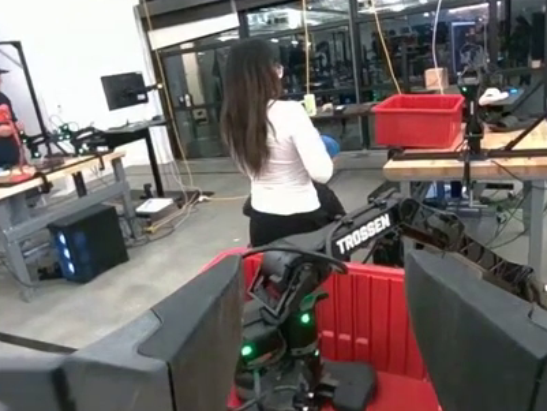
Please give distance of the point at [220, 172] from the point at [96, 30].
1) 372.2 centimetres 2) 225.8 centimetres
2
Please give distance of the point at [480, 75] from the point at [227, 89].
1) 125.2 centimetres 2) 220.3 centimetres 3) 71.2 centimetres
1
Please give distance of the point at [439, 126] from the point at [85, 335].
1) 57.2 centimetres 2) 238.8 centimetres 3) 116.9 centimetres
2
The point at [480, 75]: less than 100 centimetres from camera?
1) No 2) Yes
1
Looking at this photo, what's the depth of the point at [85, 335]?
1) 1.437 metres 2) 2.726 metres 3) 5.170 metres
2
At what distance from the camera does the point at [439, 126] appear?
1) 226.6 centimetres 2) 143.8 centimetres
1
